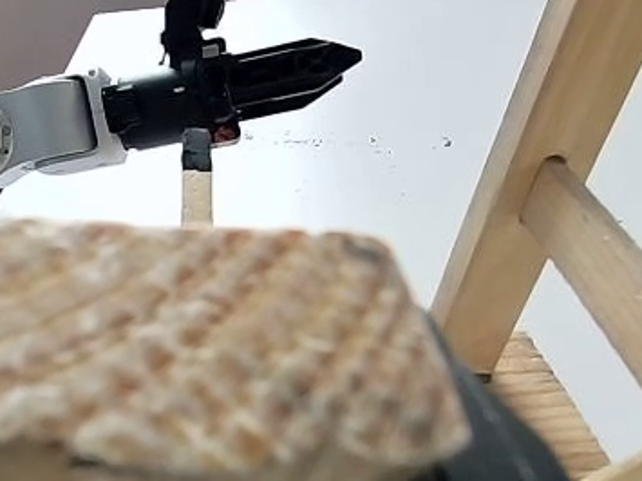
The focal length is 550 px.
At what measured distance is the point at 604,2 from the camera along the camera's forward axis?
0.697 feet

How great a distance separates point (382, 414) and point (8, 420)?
37 millimetres

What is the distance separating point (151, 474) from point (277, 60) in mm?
302

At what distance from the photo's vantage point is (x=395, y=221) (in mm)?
450

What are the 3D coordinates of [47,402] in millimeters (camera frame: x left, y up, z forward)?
(26, -16, 48)

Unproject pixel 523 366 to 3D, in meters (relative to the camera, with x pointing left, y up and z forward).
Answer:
(-0.103, -0.066, 0.316)

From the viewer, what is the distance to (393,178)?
49.5 centimetres

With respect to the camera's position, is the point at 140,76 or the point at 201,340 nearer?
the point at 201,340

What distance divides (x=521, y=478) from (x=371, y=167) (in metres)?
0.461

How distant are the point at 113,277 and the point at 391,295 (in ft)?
0.109

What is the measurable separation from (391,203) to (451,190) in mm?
51

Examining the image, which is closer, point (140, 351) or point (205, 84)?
point (140, 351)

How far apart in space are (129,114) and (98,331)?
287mm

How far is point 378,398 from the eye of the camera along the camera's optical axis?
6.0cm

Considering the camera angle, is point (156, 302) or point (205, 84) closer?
point (156, 302)

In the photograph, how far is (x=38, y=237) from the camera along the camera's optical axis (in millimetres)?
59

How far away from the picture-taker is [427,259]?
1.370ft

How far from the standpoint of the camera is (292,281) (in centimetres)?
6.5

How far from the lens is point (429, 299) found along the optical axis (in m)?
0.388

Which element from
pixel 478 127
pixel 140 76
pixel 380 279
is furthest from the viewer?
pixel 478 127

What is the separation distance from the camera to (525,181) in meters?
0.246

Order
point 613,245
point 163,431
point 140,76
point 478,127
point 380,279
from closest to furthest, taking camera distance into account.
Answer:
point 163,431
point 380,279
point 613,245
point 140,76
point 478,127

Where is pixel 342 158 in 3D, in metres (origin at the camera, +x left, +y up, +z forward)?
(-0.018, 0.076, 0.521)
